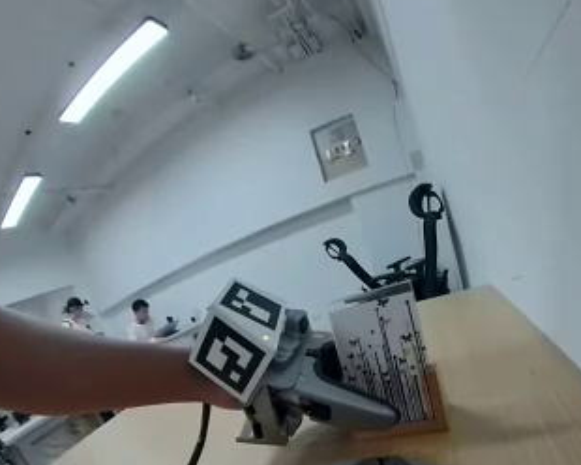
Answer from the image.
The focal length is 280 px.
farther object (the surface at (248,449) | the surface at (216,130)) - The surface at (216,130).
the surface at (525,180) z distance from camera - 0.26 metres.
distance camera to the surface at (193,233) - 3.58 metres.
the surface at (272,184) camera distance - 3.10 metres.
